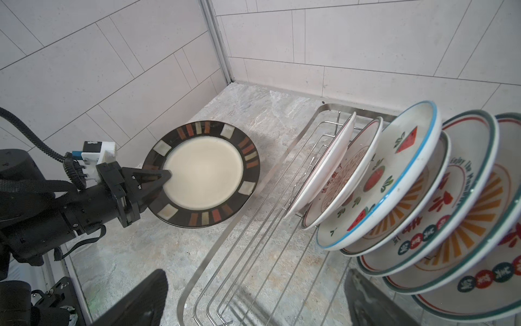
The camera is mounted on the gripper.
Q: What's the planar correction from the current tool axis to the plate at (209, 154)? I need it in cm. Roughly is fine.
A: left 8, then down 5
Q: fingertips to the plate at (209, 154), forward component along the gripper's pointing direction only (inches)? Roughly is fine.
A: 12
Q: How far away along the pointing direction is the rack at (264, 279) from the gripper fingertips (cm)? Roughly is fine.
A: 14
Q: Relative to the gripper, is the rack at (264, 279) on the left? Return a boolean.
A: False
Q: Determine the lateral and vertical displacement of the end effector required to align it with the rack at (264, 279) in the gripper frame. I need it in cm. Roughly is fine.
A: right 3, then down 20
